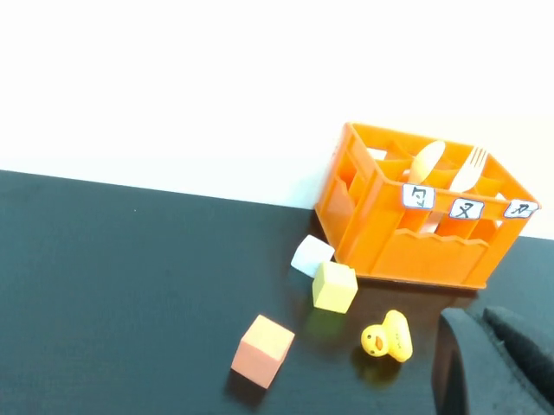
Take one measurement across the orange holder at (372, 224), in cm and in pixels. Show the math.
Real span ≈ 23.9 cm
Edge pixels: (322, 193), (519, 231)
Span in the image = √((519 − 322)² + (231 − 193)²) = 201 px
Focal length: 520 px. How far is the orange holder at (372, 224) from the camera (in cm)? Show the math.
Depth = focal length × real span / span in the image = 520 × 23.9 / 201 = 61.8 cm
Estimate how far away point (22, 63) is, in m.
0.55
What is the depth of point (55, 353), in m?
0.42
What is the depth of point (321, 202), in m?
0.70
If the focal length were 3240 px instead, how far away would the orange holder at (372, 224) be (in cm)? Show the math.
Depth = focal length × real span / span in the image = 3240 × 23.9 / 201 = 385.3 cm
